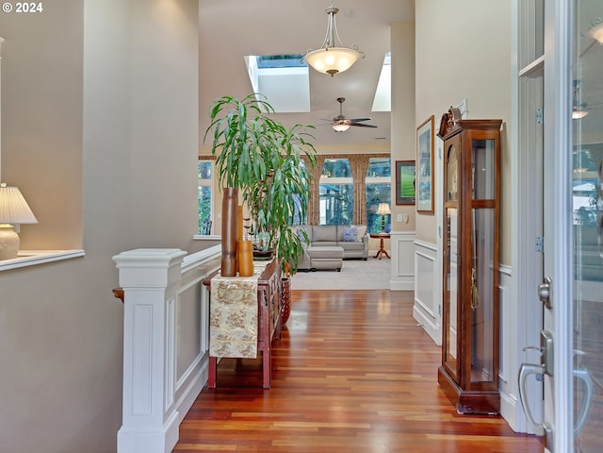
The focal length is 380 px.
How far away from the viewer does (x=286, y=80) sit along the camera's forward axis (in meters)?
8.50

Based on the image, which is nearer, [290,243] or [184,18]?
[290,243]

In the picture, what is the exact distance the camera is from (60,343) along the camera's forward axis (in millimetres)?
2682

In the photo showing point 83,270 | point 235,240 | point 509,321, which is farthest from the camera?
point 83,270

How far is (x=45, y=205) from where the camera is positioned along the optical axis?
9.95ft

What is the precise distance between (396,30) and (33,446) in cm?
624

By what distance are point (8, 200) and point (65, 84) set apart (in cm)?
104

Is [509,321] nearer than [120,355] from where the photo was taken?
Yes

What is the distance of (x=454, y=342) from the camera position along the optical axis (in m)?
2.43

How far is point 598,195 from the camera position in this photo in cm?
81

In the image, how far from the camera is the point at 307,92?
28.1ft

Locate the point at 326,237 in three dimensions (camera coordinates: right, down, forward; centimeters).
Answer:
(69, 30, 1041)

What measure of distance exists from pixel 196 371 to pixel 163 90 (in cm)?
319

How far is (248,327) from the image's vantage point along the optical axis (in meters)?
2.43

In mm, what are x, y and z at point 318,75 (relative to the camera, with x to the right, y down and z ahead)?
(350, -3038, 7605)

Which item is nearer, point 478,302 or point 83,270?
point 478,302

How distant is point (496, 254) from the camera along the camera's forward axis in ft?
7.28

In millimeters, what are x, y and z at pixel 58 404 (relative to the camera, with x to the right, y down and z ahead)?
(-1683, 1232, 2627)

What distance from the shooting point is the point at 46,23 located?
3.03 meters

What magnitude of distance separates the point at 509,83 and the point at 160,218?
3537 millimetres

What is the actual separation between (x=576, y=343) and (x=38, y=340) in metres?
2.84

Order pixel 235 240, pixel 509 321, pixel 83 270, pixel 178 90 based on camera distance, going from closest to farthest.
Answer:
pixel 509 321
pixel 235 240
pixel 83 270
pixel 178 90

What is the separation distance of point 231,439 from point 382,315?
9.21ft
